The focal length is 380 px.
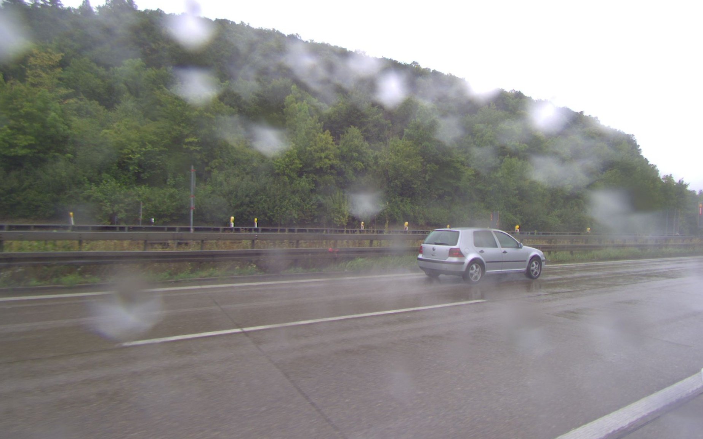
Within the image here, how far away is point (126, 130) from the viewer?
106ft

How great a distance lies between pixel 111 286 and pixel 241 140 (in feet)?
108

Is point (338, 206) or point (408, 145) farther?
point (408, 145)

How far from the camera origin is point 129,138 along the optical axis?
3219cm

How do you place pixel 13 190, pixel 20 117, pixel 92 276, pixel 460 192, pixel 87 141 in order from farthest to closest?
pixel 460 192, pixel 87 141, pixel 20 117, pixel 13 190, pixel 92 276

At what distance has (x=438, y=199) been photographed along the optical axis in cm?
4877

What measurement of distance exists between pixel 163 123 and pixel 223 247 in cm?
3010

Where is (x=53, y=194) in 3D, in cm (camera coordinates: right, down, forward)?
(-2173, -176, 2766)

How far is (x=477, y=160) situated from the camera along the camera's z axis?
5421 centimetres

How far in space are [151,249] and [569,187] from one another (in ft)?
236

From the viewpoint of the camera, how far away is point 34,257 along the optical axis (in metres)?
8.10

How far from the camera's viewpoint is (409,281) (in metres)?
8.75

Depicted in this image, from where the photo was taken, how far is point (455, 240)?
30.7 ft

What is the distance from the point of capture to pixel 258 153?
41.2m

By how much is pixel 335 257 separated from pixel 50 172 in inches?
1033

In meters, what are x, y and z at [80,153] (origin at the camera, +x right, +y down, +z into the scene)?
(-21.11, -4.98, 29.57)

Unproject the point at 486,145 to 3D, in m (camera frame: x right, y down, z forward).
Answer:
(19.60, -10.38, 54.46)

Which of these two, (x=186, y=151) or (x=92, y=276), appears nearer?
(x=92, y=276)

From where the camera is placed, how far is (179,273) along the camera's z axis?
9.05 m

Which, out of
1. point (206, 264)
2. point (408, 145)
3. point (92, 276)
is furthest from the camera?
point (408, 145)

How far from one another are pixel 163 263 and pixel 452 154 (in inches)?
1755

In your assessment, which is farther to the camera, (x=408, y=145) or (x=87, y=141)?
(x=408, y=145)

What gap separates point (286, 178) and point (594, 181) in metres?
61.1
